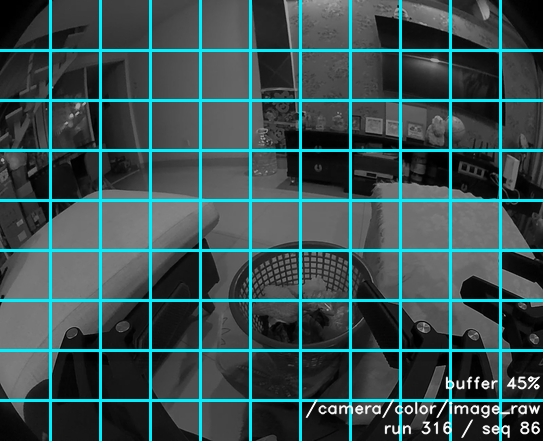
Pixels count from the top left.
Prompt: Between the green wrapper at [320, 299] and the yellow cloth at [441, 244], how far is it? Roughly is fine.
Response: The distance is about 0.3 metres.

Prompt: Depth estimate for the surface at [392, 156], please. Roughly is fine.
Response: About 1.3 metres from the camera.

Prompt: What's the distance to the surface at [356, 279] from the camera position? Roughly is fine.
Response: I'd estimate 0.3 metres.

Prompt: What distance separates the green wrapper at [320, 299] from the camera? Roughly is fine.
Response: Approximately 0.3 metres.

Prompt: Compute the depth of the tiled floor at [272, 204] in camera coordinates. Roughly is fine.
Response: Around 1.4 metres.

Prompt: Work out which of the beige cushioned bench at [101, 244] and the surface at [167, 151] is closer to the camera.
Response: The beige cushioned bench at [101, 244] is nearer.

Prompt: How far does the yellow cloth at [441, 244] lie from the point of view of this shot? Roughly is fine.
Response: It's 0.3 metres away.

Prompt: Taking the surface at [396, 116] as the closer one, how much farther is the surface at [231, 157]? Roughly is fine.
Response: 1.0 metres behind.

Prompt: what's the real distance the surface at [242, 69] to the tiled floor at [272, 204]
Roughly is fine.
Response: They're about 1.5 metres apart.

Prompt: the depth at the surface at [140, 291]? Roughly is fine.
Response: The surface at [140, 291] sits about 0.3 metres away.

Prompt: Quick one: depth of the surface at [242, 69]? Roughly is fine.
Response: It's about 1.7 metres away.

